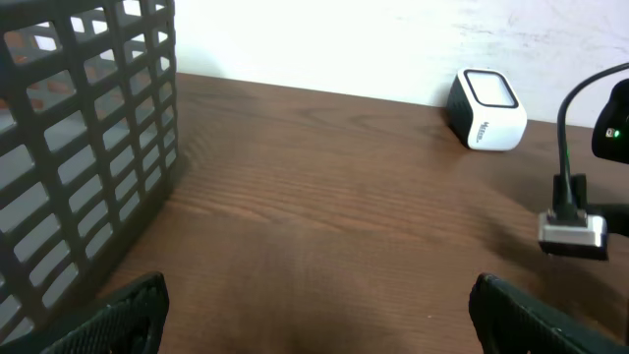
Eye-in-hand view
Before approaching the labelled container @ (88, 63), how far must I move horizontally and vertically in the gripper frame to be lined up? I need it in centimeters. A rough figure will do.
13cm to the left, 5cm up
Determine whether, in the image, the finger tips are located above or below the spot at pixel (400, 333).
above
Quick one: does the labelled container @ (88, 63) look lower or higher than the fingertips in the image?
higher
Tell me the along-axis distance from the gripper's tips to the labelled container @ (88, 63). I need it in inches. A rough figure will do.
5in
